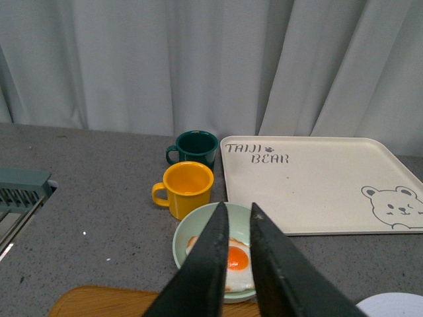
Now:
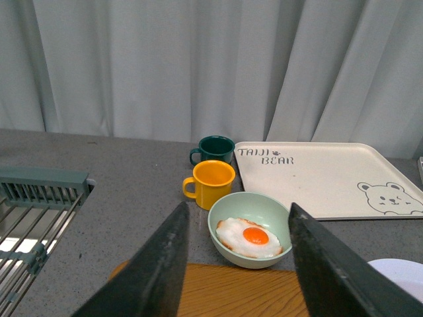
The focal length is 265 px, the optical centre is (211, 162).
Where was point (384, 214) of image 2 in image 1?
[392, 227]
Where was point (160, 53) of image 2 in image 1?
[131, 32]
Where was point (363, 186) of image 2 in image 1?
[368, 191]
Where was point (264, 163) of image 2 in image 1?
[254, 162]
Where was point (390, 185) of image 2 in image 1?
[400, 190]
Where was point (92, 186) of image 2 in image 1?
[54, 189]
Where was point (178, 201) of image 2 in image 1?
[148, 209]
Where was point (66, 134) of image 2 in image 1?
[35, 126]
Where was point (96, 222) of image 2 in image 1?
[50, 235]
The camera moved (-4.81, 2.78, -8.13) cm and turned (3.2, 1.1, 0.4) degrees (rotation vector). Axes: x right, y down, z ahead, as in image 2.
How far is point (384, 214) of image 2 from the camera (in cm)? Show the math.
Match in image 1: (392, 227)
Lens distortion: small
Corrected for the turn = (392, 227) rotated by (-3.2, -1.1, -0.4) degrees = (388, 241)
Parallax in y = 241 − 214 = 27 px
Pixels from centre = 241 − 162 = 79 px
Depth = (focal length × move down − pixels from centre × move ahead) / parallax = (265 × 2.78 − 79 × (-8.13)) / 27 = (736.7 − (-642.27)) / 27 = 1378.97 / 27 = 51.1 cm
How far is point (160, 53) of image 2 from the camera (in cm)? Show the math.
Match in image 1: (131, 32)
Lens distortion: small
Corrected for the turn = (131, 32) rotated by (-3.2, -1.1, -0.4) degrees = (127, 50)
Parallax in x = 127 − 160 = -33 px
Pixels from centre = 127 − 211 = -84 px
Depth = (focal length × move right − pixels from centre × move ahead) / parallax = (265 × (-4.81) − (-84) × (-8.13)) / (-33) = (-1274.65 − 682.92) / (-33) = -1957.57 / (-33) = 59.3 cm
